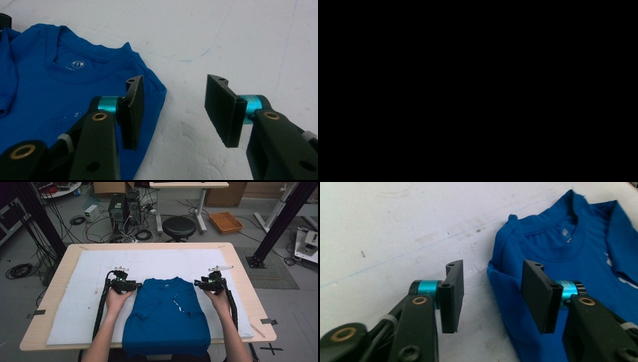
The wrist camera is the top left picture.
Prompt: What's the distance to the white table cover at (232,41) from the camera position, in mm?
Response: I'd estimate 186 mm.

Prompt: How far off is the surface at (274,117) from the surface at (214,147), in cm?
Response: ~7.2 cm

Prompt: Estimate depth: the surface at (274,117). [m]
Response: That's 0.068 m.

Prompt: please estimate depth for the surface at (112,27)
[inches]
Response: 9.2 in or so.

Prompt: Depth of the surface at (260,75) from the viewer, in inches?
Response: It's roughly 6.3 in from the lens.

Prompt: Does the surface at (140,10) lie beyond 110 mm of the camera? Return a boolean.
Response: true

